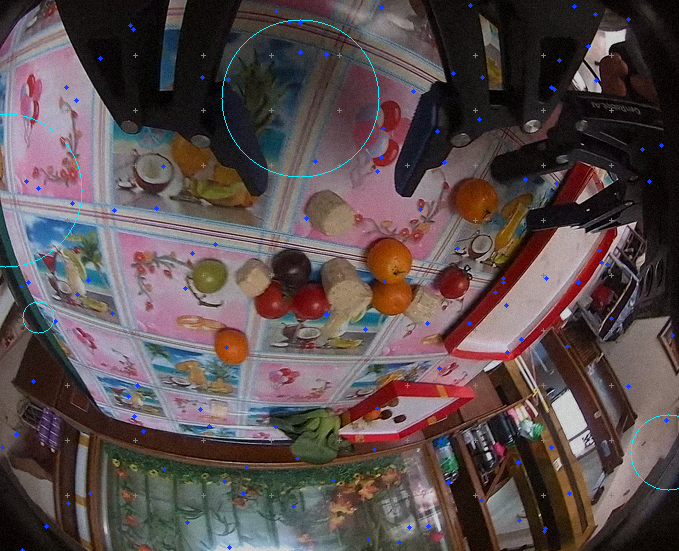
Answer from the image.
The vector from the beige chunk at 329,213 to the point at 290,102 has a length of 73 millimetres.
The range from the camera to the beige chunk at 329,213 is 159 millimetres.
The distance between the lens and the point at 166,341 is 241 millimetres.
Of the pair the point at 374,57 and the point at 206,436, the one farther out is the point at 206,436.
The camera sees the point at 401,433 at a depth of 580 millimetres.
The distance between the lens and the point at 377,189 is 180 millimetres.
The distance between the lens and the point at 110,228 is 153 millimetres.
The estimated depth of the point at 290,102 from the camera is 133 millimetres.
